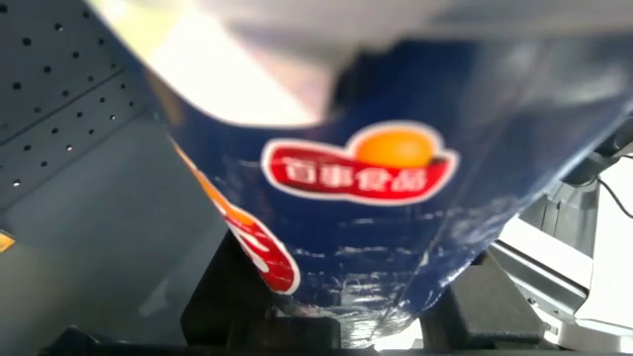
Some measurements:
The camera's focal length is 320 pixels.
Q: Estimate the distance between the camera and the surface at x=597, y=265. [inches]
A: 13.3 inches from the camera.
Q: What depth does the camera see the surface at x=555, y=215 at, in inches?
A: Its depth is about 14.8 inches.
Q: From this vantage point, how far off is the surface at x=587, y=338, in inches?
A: The camera is 12.1 inches from the surface at x=587, y=338.
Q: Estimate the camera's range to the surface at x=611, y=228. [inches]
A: Depth: 14.3 inches.
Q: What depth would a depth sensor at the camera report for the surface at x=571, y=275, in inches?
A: Roughly 13.1 inches from the viewpoint.
